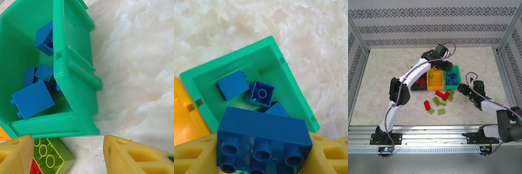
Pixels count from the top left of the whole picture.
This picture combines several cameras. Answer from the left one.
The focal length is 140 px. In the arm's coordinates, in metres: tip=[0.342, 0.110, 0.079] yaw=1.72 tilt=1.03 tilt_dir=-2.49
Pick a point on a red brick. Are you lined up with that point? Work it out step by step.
Red brick: at (36, 168)
Spot straight below the gripper: (110, 144)
Offset right in the image ≈ -0.085 m
Offset up in the image ≈ -0.026 m
Image right, in the arm's axes = (cos(yaw), sin(yaw)) = (cos(1.72), sin(1.72)) = (-0.149, 0.989)
Image up, in the arm's axes = (-sin(yaw), cos(yaw)) = (-0.989, -0.149)
Move = offset right · image right + offset up · image up = -0.085 · (-0.149, 0.989) + (-0.026) · (-0.989, -0.149) = (0.038, -0.080) m
Goal = tip + move = (0.342, 0.110) + (0.038, -0.080) = (0.380, 0.030) m
Length of the move = √(0.038² + (-0.080)²) = 0.089 m
Lined up (within 0.02 m)? 0.089 ≥ 0.02, so no
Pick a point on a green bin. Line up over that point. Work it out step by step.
Green bin: at (71, 61)
Spot straight below the gripper: (110, 144)
Offset right in the image ≈ 0.007 m, after correcting for the viewing angle (in raw pixels, the point is left of the landing spot)
Offset up in the image ≈ 0.057 m
Image right, in the arm's axes = (cos(yaw), sin(yaw)) = (cos(1.72), sin(1.72)) = (-0.149, 0.989)
Image up, in the arm's axes = (-sin(yaw), cos(yaw)) = (-0.989, -0.149)
Move = offset right · image right + offset up · image up = 0.007 · (-0.149, 0.989) + 0.057 · (-0.989, -0.149) = (-0.057, -0.002) m
Goal = tip + move = (0.342, 0.110) + (-0.057, -0.002) = (0.285, 0.108) m
Length of the move = √((-0.057)² + (-0.002)²) = 0.057 m
Lined up already (within 0.02 m)? 0.057 ≥ 0.02, so no
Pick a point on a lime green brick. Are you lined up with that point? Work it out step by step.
Lime green brick: at (49, 155)
Spot straight below the gripper: (110, 144)
Offset right in the image ≈ -0.063 m
Offset up in the image ≈ -0.012 m
Image right, in the arm's axes = (cos(yaw), sin(yaw)) = (cos(1.72), sin(1.72)) = (-0.149, 0.989)
Image up, in the arm's axes = (-sin(yaw), cos(yaw)) = (-0.989, -0.149)
Move = offset right · image right + offset up · image up = -0.063 · (-0.149, 0.989) + (-0.012) · (-0.989, -0.149) = (0.021, -0.061) m
Goal = tip + move = (0.342, 0.110) + (0.021, -0.061) = (0.363, 0.049) m
Length of the move = √(0.021² + (-0.061)²) = 0.065 m
Lined up (within 0.02 m)? 0.065 ≥ 0.02, so no
